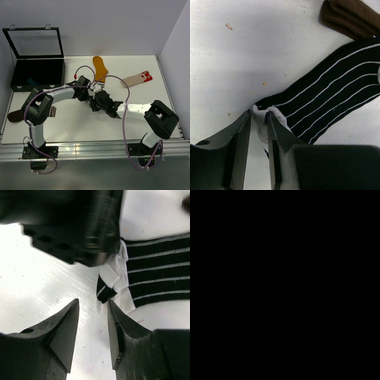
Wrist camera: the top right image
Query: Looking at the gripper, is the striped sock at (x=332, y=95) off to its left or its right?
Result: Right, that's it.
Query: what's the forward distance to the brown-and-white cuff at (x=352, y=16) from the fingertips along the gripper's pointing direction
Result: That'd be 5.3 centimeters.
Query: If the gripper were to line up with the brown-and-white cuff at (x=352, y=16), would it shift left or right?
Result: Right, that's it.
